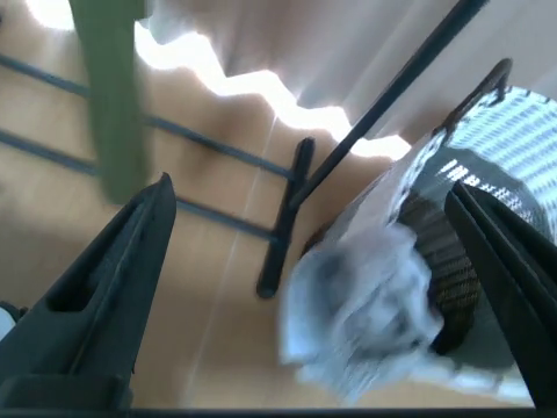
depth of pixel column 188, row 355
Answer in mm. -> The camera is 669 mm from pixel column 188, row 355.
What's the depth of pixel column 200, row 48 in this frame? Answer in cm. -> Around 82.9 cm.
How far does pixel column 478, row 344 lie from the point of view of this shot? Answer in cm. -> Around 62.2 cm.
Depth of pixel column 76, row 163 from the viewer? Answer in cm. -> Its depth is about 69.1 cm.
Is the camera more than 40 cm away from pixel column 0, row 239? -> Yep
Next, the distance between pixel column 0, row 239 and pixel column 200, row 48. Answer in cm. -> About 53.7 cm.
